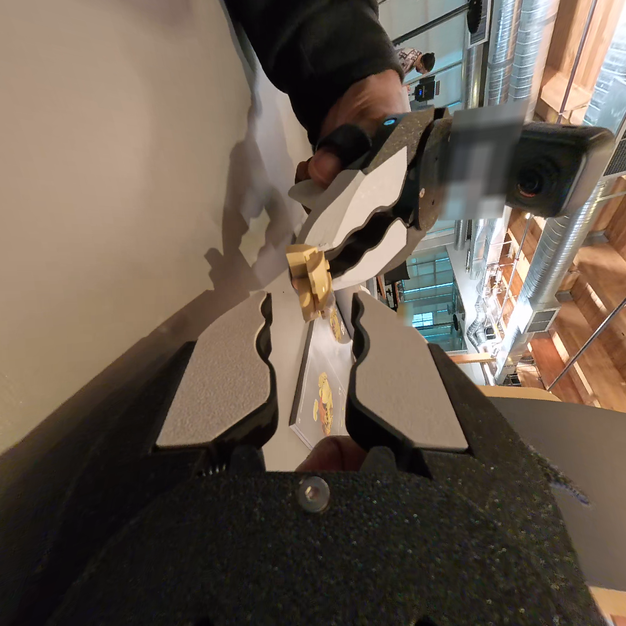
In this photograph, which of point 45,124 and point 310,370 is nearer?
point 45,124

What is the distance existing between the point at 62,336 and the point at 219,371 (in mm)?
46

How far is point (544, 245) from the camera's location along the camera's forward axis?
3.22 metres

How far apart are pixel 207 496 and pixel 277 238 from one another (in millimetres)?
200

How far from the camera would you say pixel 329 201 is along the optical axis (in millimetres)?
138

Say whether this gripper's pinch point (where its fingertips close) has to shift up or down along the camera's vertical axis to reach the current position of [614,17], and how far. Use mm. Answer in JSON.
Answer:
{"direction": "up", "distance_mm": 2880}

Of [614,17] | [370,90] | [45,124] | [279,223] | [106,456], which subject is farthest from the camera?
[614,17]

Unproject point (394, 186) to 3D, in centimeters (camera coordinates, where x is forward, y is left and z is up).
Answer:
(16.0, -4.9, 7.7)

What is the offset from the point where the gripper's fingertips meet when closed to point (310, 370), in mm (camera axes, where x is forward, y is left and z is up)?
(98, 2, -63)

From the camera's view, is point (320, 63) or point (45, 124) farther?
point (320, 63)

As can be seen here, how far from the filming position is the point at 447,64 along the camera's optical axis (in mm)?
4928

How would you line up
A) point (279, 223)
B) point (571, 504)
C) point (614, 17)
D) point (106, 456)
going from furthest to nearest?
point (614, 17), point (571, 504), point (279, 223), point (106, 456)

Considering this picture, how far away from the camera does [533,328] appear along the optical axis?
410.8 cm

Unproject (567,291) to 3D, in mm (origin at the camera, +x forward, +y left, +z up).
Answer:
(4271, -4144, 353)

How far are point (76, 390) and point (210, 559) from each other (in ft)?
0.22

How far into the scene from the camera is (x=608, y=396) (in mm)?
3458

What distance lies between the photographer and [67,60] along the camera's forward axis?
90 millimetres

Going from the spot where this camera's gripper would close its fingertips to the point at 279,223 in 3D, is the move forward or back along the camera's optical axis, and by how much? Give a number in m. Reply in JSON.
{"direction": "forward", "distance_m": 0.087}

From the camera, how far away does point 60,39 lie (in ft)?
0.29

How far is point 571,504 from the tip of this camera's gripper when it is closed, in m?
0.63

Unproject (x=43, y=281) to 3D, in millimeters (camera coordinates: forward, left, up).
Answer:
(75, 77, 9)

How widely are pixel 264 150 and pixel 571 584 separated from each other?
272mm

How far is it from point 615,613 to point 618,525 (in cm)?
12.0

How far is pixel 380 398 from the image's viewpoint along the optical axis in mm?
73

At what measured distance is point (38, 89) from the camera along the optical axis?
81 millimetres

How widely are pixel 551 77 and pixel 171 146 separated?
5604mm
